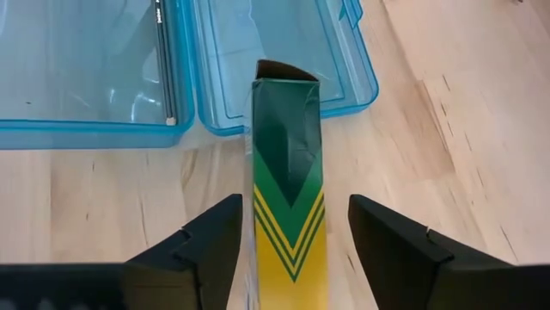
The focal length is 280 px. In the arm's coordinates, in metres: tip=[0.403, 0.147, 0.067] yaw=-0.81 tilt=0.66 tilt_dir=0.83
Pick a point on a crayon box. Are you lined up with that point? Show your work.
Crayon box: pixel (289, 185)
Where the gripper would land if it went straight down: (299, 203)
Error right in the picture ≈ -0.004 m
Error up in the picture ≈ 0.004 m
Picture right, in the arm's axes = (cos(yaw), sin(yaw)) = (cos(-0.81), sin(-0.81)) = (0.689, -0.724)
Picture up, in the arm's axes = (-sin(yaw), cos(yaw)) = (0.724, 0.689)
Move = error right × picture right + error up × picture up = -0.004 × (0.689, -0.724) + 0.004 × (0.724, 0.689) = (0.000, 0.006) m
New position = tip + move = (0.403, 0.147) + (0.000, 0.006) = (0.403, 0.153) m
Length of the move = √(0.000² + 0.006²) = 0.006 m
Lined up (within 0.02 m)? 0.006 < 0.02, so yes
